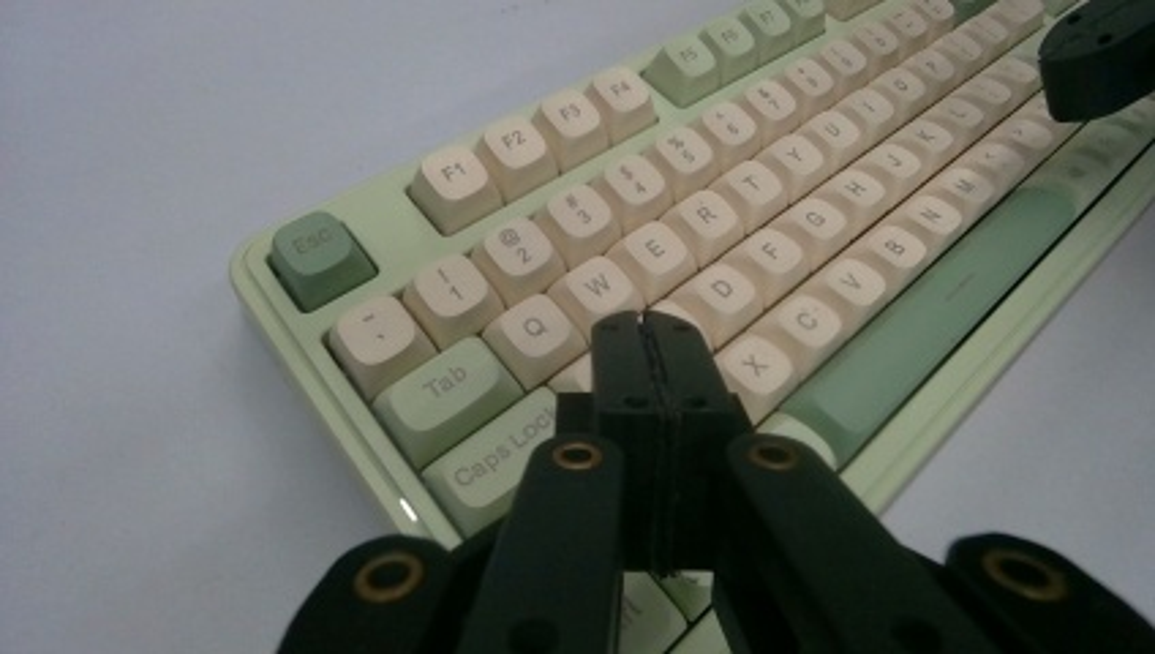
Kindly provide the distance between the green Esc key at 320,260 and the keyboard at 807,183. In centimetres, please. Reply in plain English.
Straight-line distance, the green Esc key at 320,260 to the keyboard at 807,183: 13.1 centimetres.

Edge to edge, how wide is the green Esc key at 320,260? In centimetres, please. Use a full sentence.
Side to side, the width of the green Esc key at 320,260 is about 1.8 centimetres.

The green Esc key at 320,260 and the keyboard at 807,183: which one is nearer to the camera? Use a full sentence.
Of the keyboard at 807,183 and the green Esc key at 320,260, the one nearer the lens is the green Esc key.

